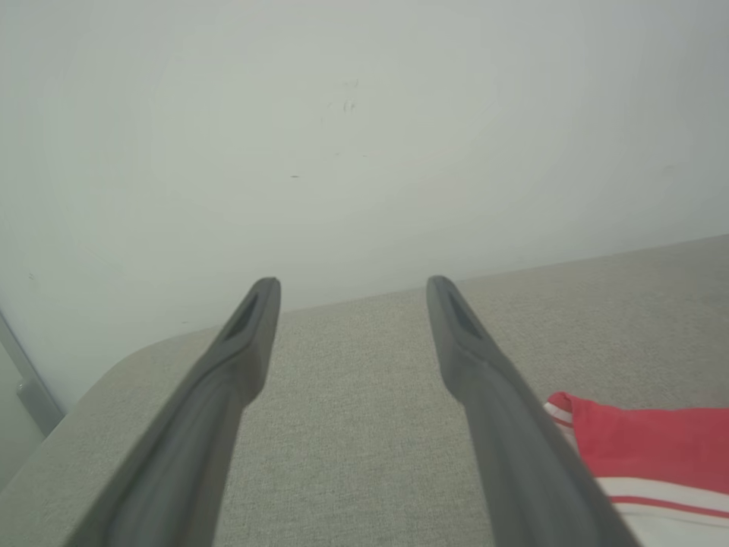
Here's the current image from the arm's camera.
Between pixel column 282, row 505 and pixel column 500, row 370, what's the distance (mm)? About 243 mm
Give me the range from the camera to pixel column 3, row 128. (in mm) About 556 mm
Distance of pixel column 463, row 71 from camera < 300 mm? Answer yes or no. No
ok so pixel column 500, row 370 and pixel column 39, row 137, which one is further away from the camera in this shot Pixel column 39, row 137
